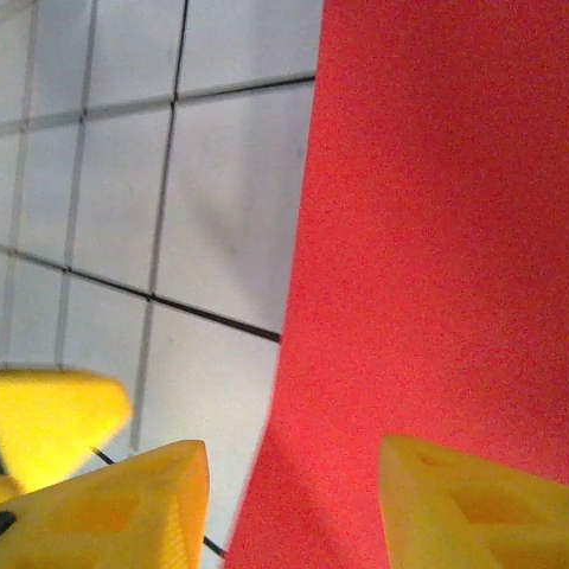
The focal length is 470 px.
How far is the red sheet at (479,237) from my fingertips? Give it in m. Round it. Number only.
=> 0.08
